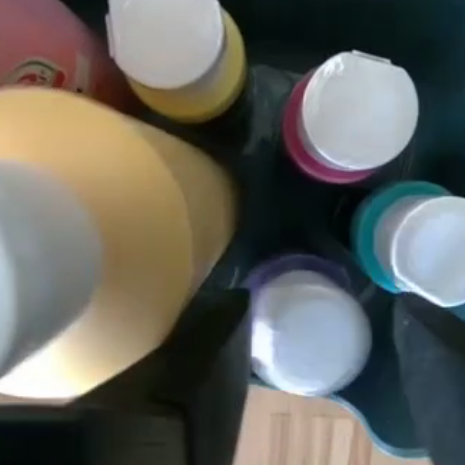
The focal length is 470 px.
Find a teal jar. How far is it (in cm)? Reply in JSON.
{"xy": [438, 251], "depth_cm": 11.1}
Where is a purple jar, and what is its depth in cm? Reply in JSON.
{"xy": [309, 329], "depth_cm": 10.9}
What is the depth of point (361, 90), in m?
0.106
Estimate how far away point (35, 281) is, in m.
0.048
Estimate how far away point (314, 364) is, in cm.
11.0
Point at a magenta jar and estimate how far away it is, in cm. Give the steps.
Position in the image: (355, 110)
Endpoints: (292, 158), (408, 74)
Size in the image = sqrt((408 - 292)^2 + (158 - 74)^2) = 143 px
Actual size ≈ 3.4 cm
Distance = focal length * actual size / size in the image = 470 * 3.4 / 143 = 11.2 cm
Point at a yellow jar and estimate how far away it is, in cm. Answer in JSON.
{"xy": [166, 36], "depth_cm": 10.3}
